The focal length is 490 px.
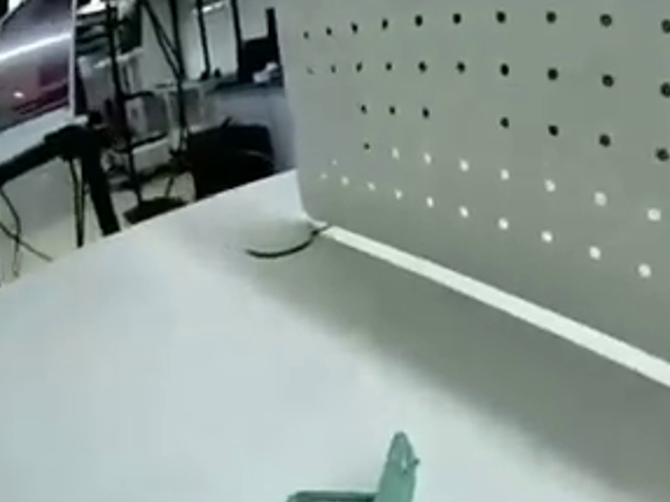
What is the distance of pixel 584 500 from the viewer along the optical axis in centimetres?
13.5

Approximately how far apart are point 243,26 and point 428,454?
552.2 centimetres

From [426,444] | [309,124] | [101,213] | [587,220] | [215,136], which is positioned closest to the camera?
[426,444]

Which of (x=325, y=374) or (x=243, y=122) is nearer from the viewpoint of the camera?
(x=325, y=374)

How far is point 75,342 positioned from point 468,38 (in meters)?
0.285

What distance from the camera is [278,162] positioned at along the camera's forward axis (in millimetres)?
2498

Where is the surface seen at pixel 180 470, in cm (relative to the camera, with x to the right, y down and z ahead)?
(-6.3, 8.5, 17.6)

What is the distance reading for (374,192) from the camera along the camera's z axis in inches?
12.34

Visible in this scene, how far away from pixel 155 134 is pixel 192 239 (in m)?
4.604

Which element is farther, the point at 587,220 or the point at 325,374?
the point at 325,374

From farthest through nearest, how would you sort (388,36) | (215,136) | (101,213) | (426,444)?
(215,136) > (101,213) > (388,36) > (426,444)

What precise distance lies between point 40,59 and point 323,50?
53.4cm

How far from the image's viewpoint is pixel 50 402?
0.742 ft

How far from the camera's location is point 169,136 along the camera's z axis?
14.669 feet

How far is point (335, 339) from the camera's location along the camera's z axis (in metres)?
0.248

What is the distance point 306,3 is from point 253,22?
202.79 inches

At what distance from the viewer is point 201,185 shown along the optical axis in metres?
2.644

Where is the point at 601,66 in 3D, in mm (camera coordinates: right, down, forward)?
(103, -78, 167)

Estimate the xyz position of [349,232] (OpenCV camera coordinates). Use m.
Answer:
(0.011, -0.014, 0.374)

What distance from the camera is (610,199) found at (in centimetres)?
18.4

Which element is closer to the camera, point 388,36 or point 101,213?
point 388,36

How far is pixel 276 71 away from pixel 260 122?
1.054 feet

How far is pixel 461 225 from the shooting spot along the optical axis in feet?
0.858
